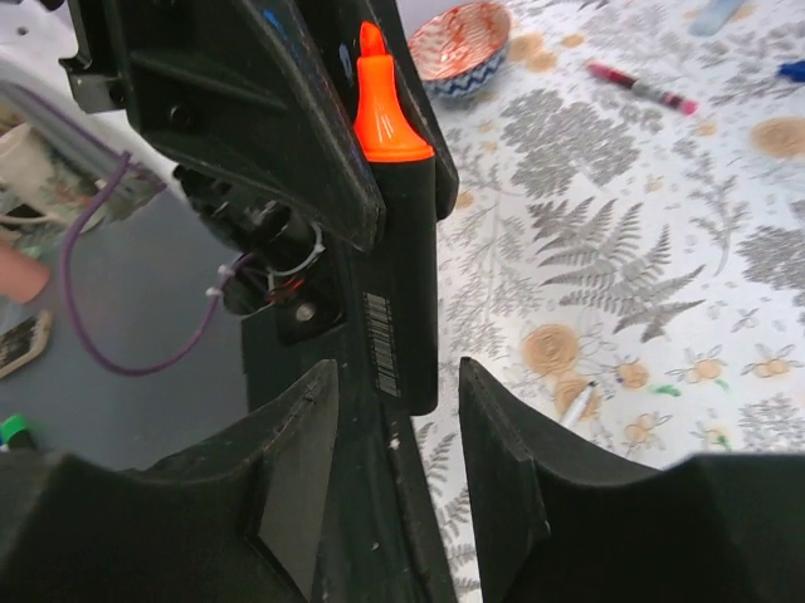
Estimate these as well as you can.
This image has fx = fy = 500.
I need to move sideways to line up with the red pen, and the move is 8 in right.
The gripper's remaining advance to be level with the red pen is 14 in.
